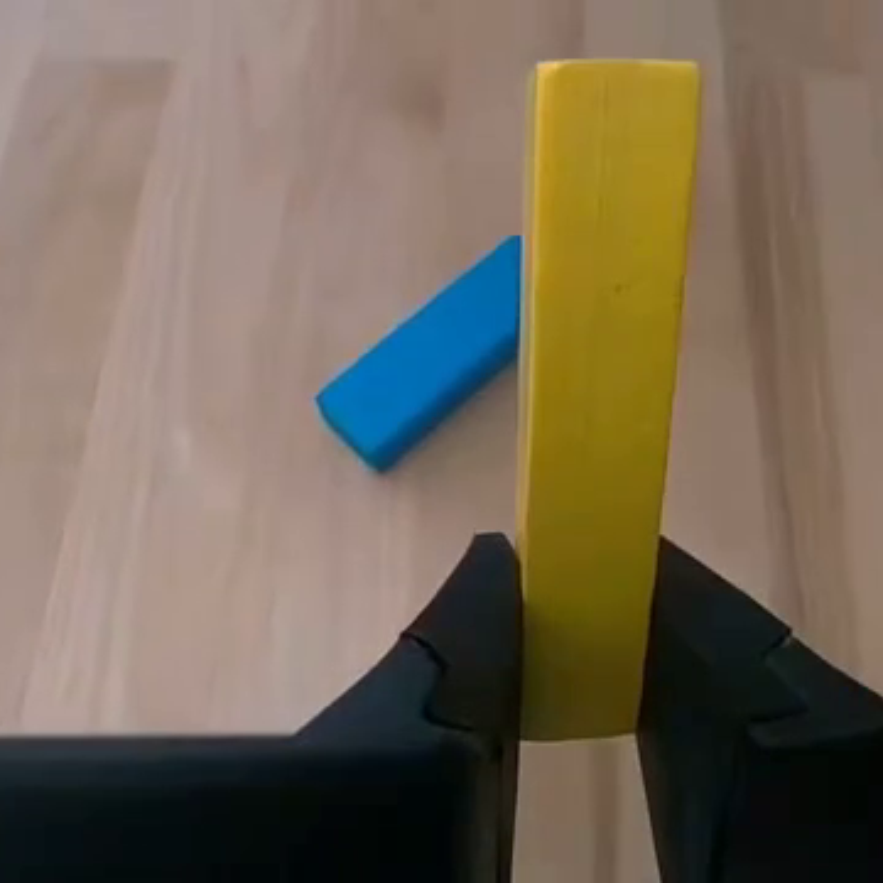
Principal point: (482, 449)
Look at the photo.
> From the gripper camera's point of view, where exactly is the blue bar? Please answer with x, y, z in cm using the axes x right, y down, z forward.
(-1.5, -1.7, 21.2)
